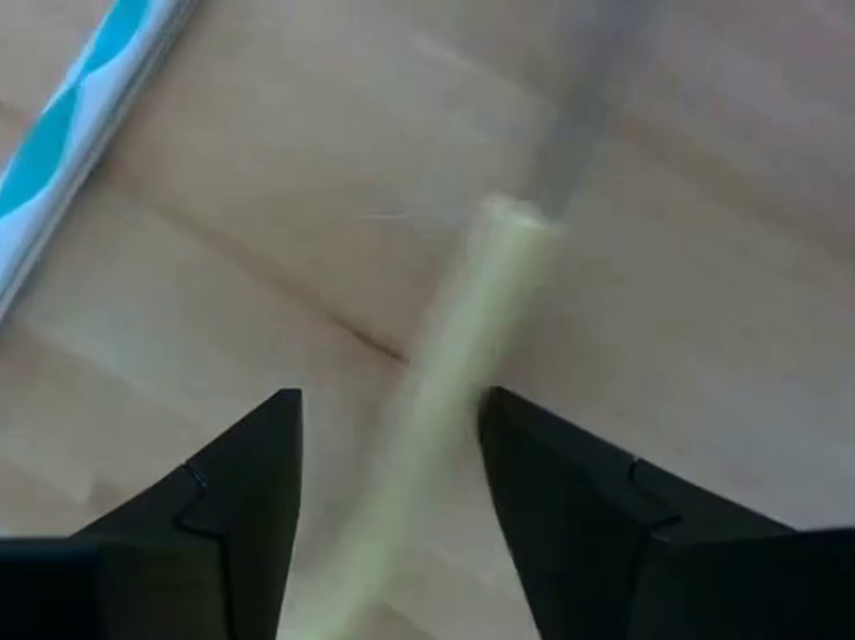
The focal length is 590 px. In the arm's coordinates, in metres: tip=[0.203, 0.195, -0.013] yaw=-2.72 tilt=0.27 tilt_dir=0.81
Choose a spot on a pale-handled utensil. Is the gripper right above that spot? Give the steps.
Pale-handled utensil: at (451, 358)
Going straight down, the gripper lands at: (406, 417)
Error right in the image ≈ 0.007 m
Error up in the image ≈ 0.016 m
Image right, in the arm's axes = (cos(yaw), sin(yaw)) = (cos(-2.72), sin(-2.72)) = (-0.912, -0.409)
Image up, in the arm's axes = (-sin(yaw), cos(yaw)) = (0.409, -0.912)
Move = error right × image right + error up × image up = 0.007 × (-0.912, -0.409) + 0.016 × (0.409, -0.912) = (0.000, -0.017) m
New position = tip + move = (0.203, 0.195) + (0.000, -0.017) = (0.203, 0.178) m
Distance to move = √(0.000² + (-0.017)²) = 0.017 m
Lined up (within 0.02 m)? 0.017 < 0.02, so yes
